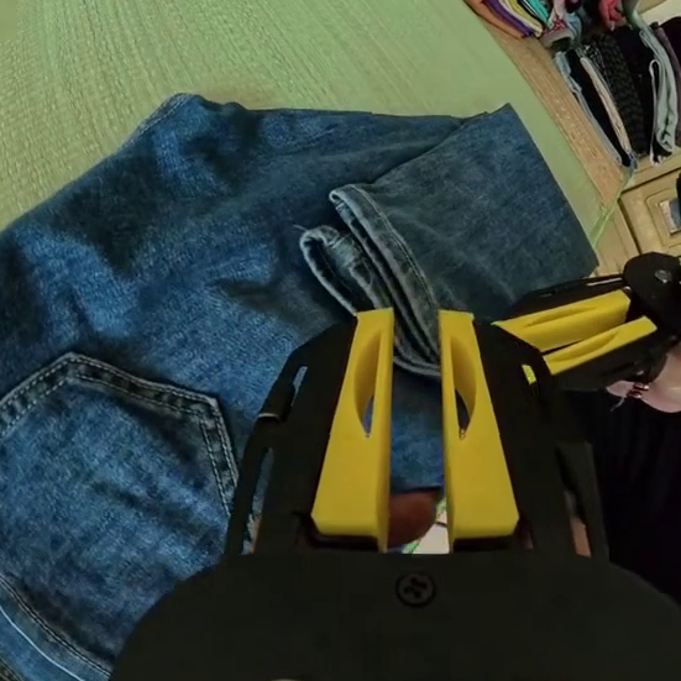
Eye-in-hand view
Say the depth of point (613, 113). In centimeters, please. 85.3cm
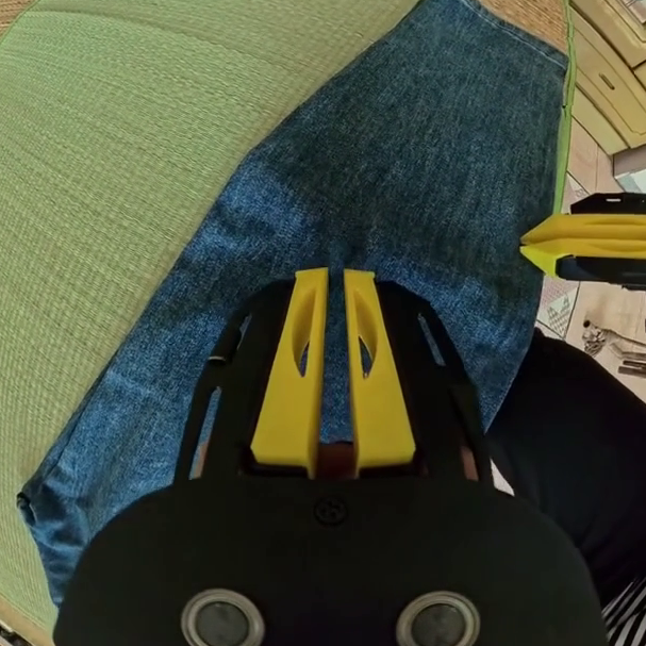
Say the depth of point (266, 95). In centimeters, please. 24.2cm
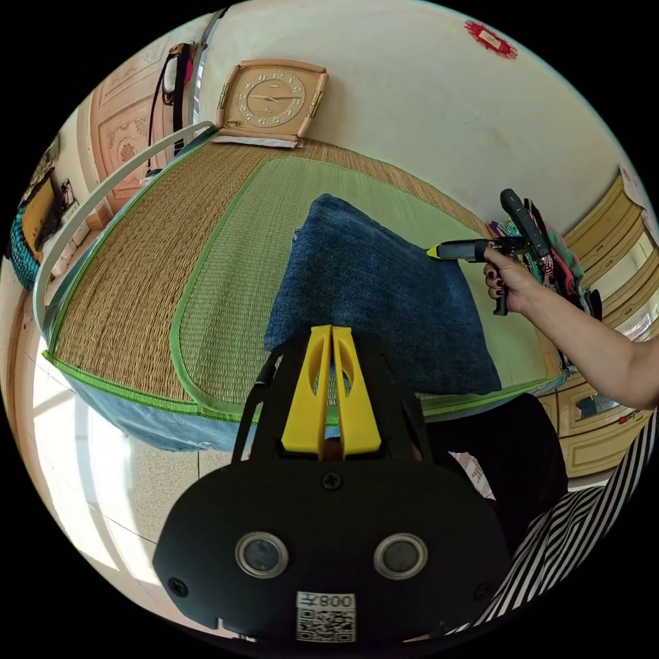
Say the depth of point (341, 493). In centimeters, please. 4.4cm
